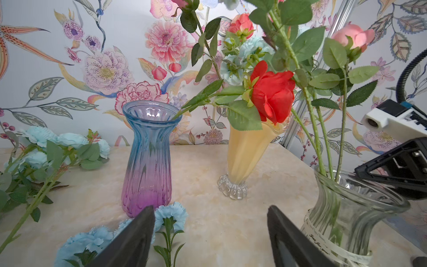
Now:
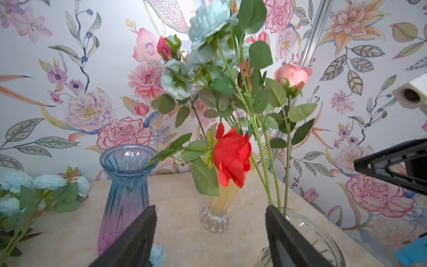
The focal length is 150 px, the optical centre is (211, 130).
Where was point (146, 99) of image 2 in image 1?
[163, 62]
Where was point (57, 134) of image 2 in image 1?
[77, 95]
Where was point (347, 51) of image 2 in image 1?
[394, 9]
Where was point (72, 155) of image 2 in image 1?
[92, 119]
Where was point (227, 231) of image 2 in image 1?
[246, 200]
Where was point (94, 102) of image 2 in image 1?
[111, 62]
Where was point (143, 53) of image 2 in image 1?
[160, 8]
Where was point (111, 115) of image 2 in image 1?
[128, 78]
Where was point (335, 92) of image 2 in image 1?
[372, 60]
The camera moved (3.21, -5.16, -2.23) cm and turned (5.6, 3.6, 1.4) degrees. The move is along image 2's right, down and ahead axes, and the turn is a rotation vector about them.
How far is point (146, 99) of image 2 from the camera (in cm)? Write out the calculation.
Match in image 1: (163, 62)
Lens distortion: small, but non-square pixels can throw off triangulation
Depth by eye ≈ 49.0 cm
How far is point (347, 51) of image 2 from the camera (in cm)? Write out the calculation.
Match in image 1: (394, 9)
Lens distortion: small, but non-square pixels can throw off triangulation
Depth by eye ≈ 62.1 cm
